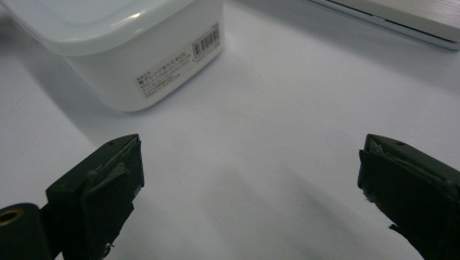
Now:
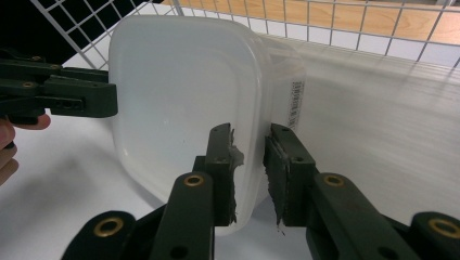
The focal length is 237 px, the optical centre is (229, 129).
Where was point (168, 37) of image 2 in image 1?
out of view
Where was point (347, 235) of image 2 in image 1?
on the gripper
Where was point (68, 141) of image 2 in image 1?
out of view
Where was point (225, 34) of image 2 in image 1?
out of view
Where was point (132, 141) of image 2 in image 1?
out of view
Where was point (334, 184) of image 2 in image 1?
on the gripper
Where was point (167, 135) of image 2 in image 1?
out of view
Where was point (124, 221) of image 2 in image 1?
on the gripper
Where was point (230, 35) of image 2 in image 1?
out of view
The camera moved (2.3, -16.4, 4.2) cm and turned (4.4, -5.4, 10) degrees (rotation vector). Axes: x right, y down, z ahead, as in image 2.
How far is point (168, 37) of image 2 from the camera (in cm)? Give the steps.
In image 1: out of view, so can't triangulate
Estimated depth ≈ 12.9 cm
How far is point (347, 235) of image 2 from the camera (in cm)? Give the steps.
In image 1: it moves with the camera, so can't triangulate
Estimated depth ≈ 4.9 cm
